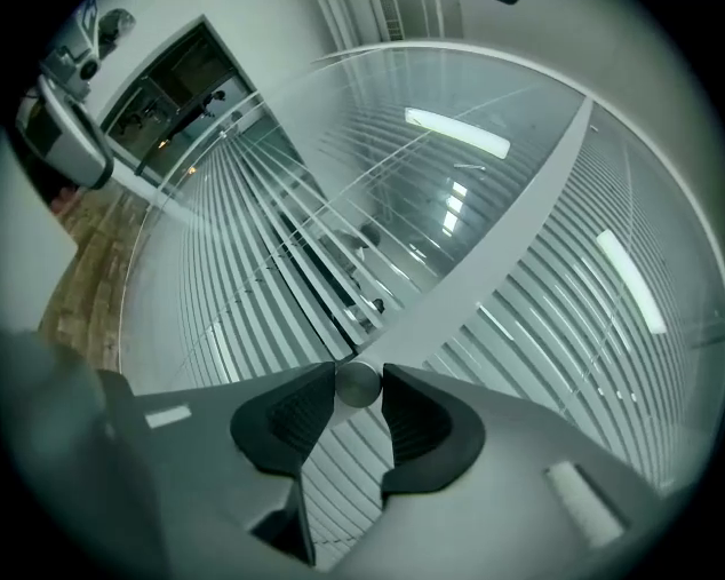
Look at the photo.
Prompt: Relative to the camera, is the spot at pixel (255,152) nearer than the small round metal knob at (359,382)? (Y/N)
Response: N

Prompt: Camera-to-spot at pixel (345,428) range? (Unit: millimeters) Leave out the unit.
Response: 131

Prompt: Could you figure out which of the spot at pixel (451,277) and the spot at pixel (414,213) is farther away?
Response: spot at pixel (414,213)

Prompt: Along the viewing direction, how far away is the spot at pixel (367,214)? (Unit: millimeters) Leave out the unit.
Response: 186

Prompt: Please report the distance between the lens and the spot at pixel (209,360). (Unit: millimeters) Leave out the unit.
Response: 193

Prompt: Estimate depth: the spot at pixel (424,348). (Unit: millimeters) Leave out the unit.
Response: 109

